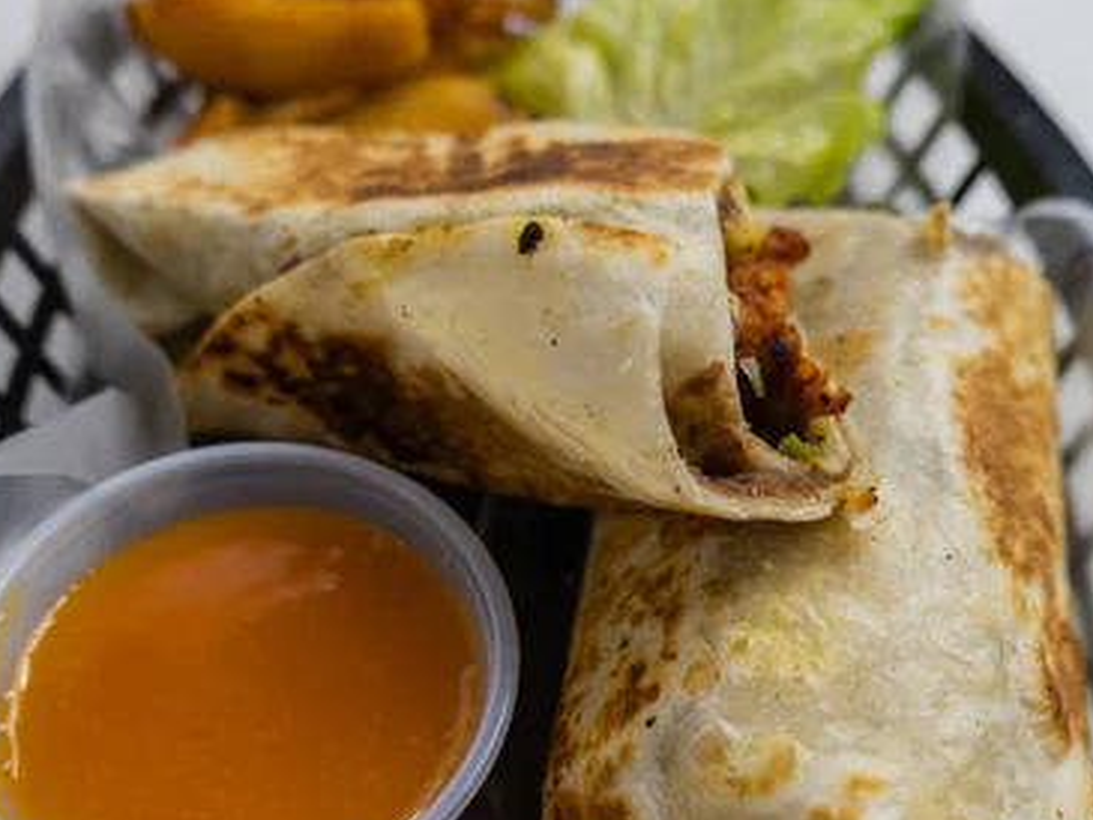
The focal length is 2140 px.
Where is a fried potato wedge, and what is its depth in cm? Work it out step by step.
Pixel: (282, 37)
Endpoints: (133, 25), (429, 46)
Span in pixels = √((429 - 133)² + (46 - 25)²) = 297 px
Real span ≈ 5.0 cm
Depth = focal length × real span / span in pixels = 2140 × 5.0 / 297 = 36.0 cm
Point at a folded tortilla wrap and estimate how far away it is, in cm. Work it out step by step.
Pixel: (486, 309)
Endpoints: (85, 219), (845, 399)
Span in pixels = √((845 - 85)² + (399 - 219)²) = 781 px
Real span ≈ 9.9 cm
Depth = focal length × real span / span in pixels = 2140 × 9.9 / 781 = 27.1 cm
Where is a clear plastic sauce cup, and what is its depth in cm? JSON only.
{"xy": [136, 522], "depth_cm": 30.1}
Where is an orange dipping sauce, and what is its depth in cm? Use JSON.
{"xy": [238, 704], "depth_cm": 27.8}
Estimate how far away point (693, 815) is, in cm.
24.9
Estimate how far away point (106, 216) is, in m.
0.314
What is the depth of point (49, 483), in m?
0.310
